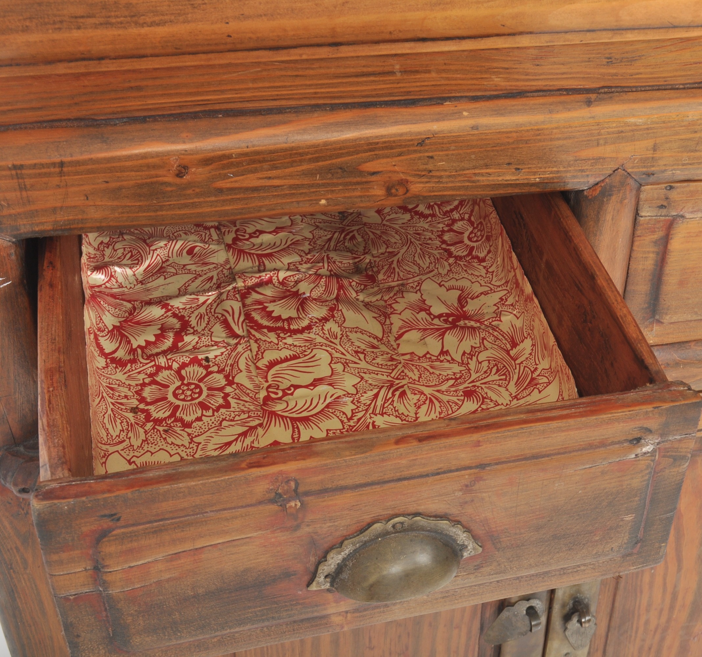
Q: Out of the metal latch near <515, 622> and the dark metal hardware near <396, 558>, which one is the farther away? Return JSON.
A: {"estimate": "metal latch"}
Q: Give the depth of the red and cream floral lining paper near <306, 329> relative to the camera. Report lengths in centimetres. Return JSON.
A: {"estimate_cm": 73.4}
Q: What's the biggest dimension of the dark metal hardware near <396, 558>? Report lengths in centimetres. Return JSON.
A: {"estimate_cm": 8.9}
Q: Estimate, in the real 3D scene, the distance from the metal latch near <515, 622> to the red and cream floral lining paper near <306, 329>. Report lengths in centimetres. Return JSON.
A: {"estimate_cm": 26.3}
